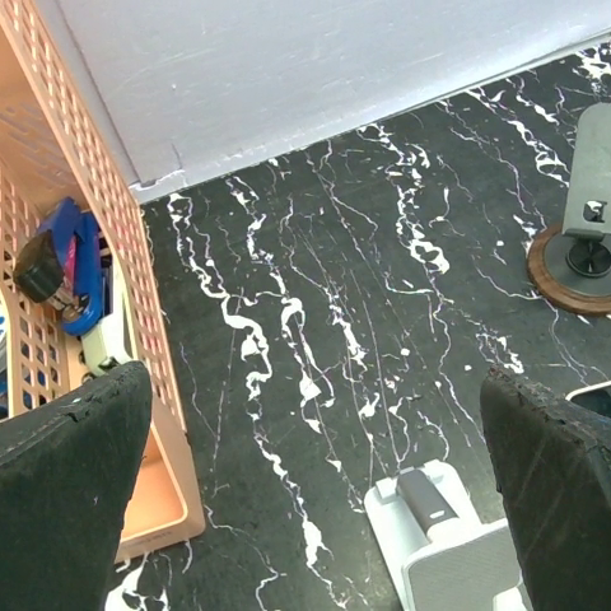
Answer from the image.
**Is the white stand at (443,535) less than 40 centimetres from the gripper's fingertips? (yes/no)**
Yes.

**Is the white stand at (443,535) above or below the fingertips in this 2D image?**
Below.

